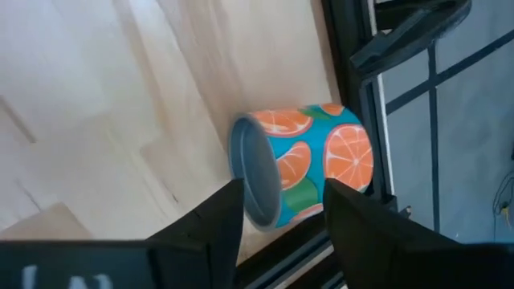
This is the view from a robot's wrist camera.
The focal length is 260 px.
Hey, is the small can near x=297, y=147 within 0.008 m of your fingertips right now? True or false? False
